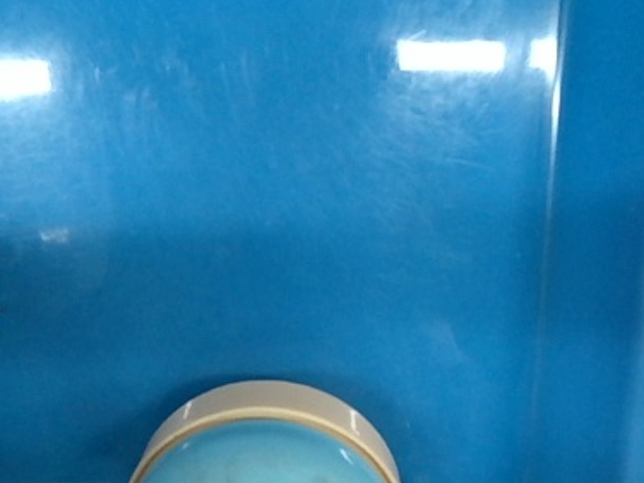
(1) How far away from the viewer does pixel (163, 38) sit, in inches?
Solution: Approx. 5.9 in
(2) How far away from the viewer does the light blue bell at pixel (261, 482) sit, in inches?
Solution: Approx. 4.6 in
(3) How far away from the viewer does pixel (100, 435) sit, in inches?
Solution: Approx. 6.4 in
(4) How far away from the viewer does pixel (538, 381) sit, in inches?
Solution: Approx. 6.2 in
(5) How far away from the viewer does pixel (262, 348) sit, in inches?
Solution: Approx. 6.2 in
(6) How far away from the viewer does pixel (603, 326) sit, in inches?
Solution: Approx. 5.5 in
